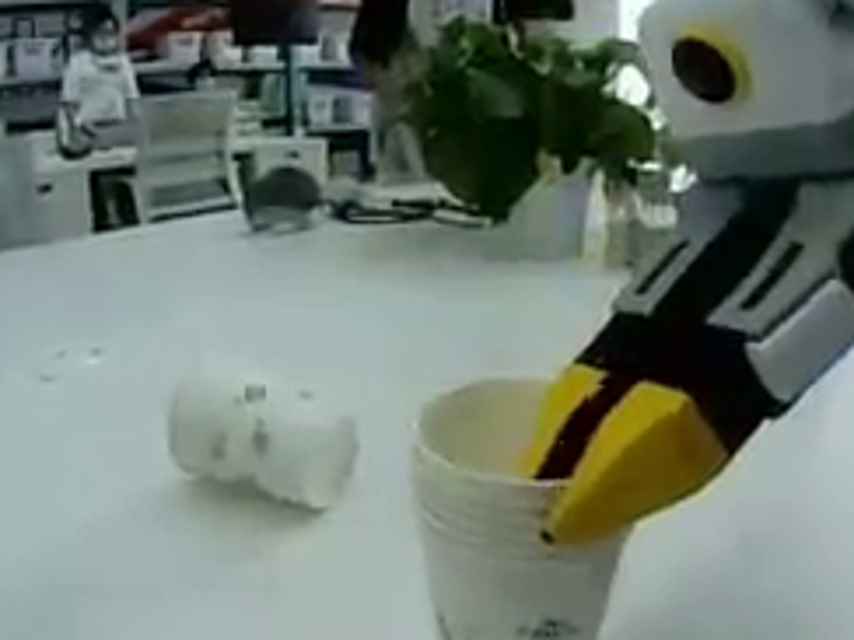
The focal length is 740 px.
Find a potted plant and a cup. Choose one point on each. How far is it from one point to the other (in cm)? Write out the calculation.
Potted plant: at (523, 120), depth ~ 84.2 cm
Cup: at (523, 606), depth ~ 21.0 cm
Offset across the image ~ 33.0 cm
Depth offset = 84.2 - 21.0 = 63.2 cm
Total distance = sqrt(offset across the image**2 + depth offset**2) = sqrt(33.0**2 + 63.2**2) = 71.3 cm
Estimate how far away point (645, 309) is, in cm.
22.3
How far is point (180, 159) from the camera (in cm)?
296.7
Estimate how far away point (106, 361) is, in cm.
56.8
